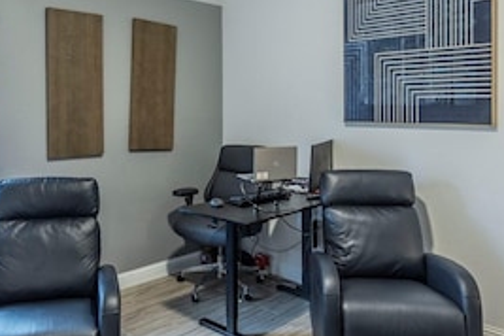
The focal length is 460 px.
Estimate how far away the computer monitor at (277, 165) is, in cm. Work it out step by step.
Opposite edges: (252, 163), (297, 163)
Physical size ≈ 31.8 cm
Apparent size = 297 - 252 = 45 px
Depth = focal length * physical size / apparent size = 460 * 31.8 / 45 = 325.1 cm
